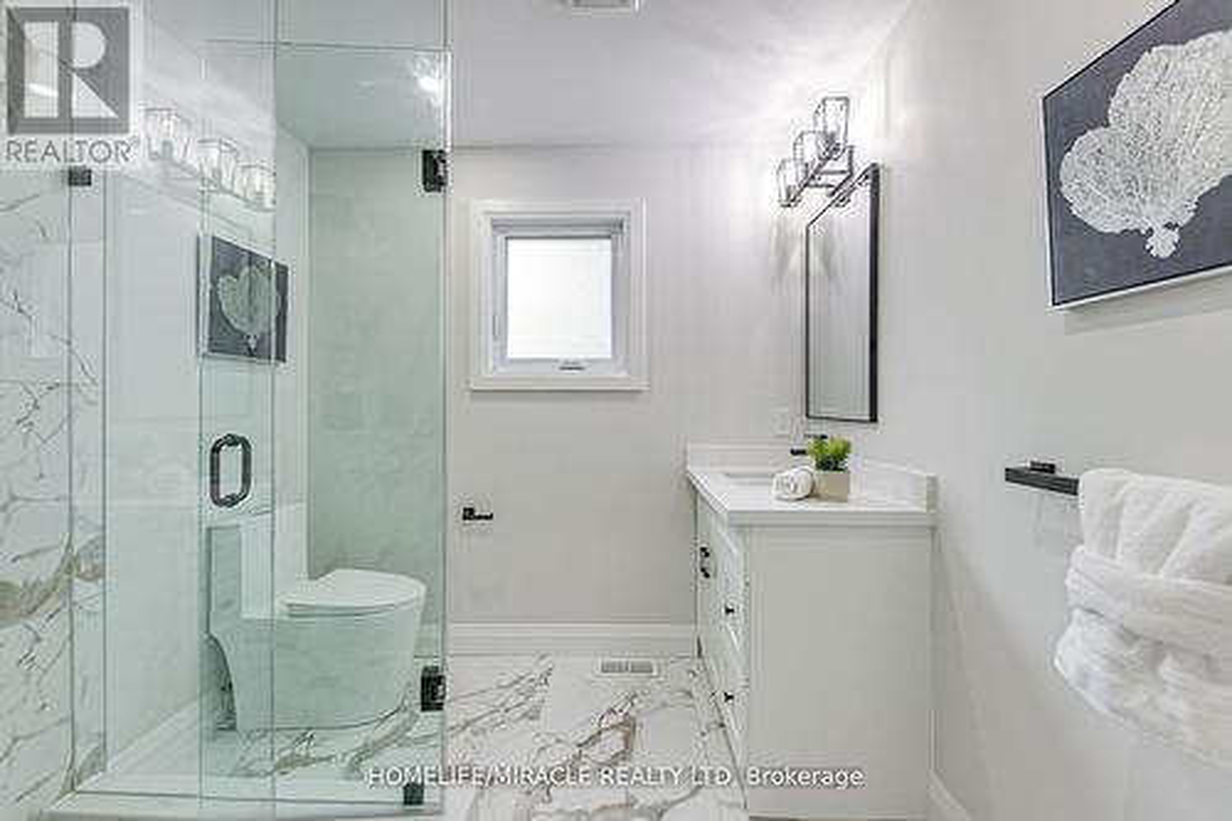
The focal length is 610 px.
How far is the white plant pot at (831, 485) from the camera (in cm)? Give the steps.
Opposite edges: (812, 485), (850, 485)
Actual size ~ 11.4 cm
Size in pixels = 850 - 812 = 38 px
Depth = focal length * actual size / size in pixels = 610 * 11.4 / 38 = 183.0 cm
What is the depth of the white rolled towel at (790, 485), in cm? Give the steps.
Opposite edges: (772, 483), (813, 483)
Actual size ~ 12.1 cm
Size in pixels = 813 - 772 = 41 px
Depth = focal length * actual size / size in pixels = 610 * 12.1 / 41 = 180.0 cm
